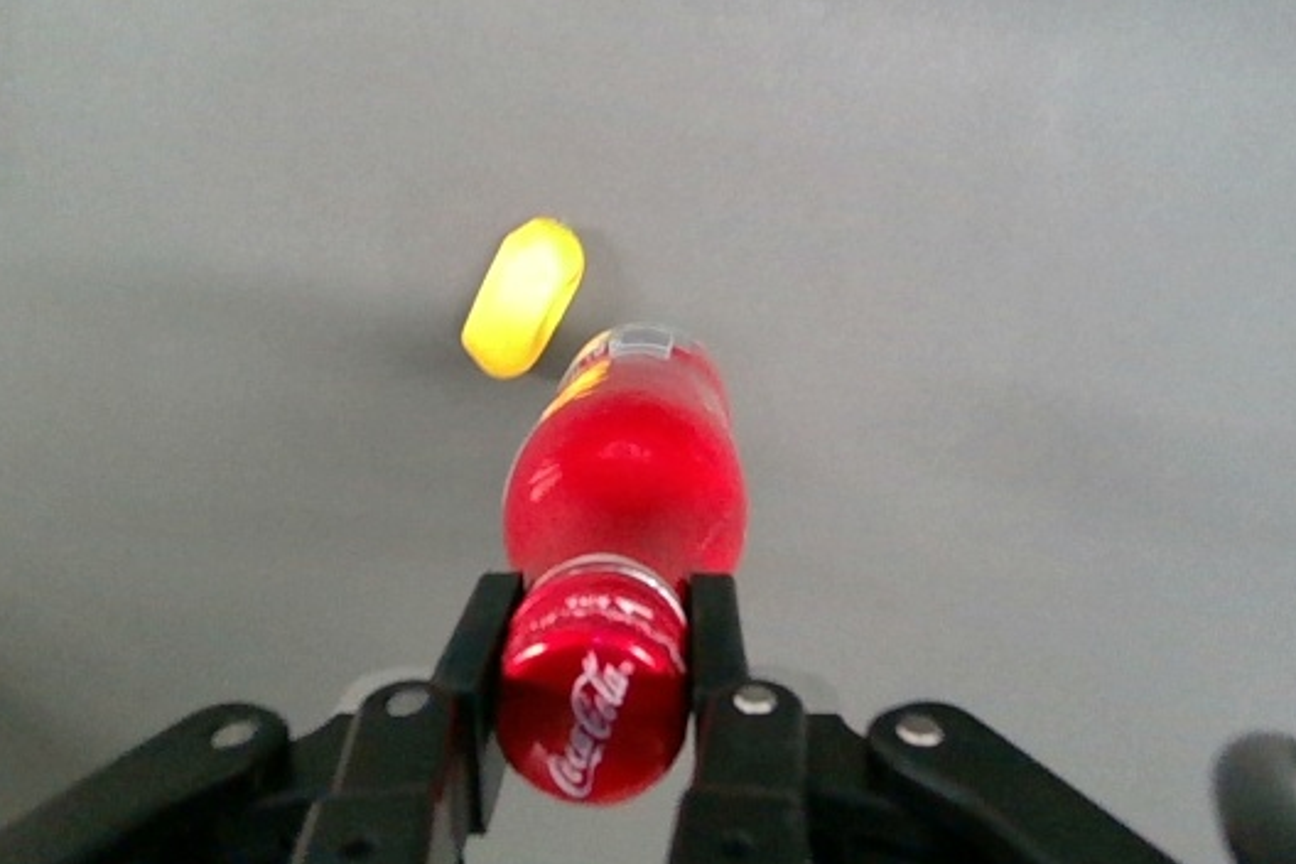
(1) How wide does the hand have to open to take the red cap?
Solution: 2.3 cm
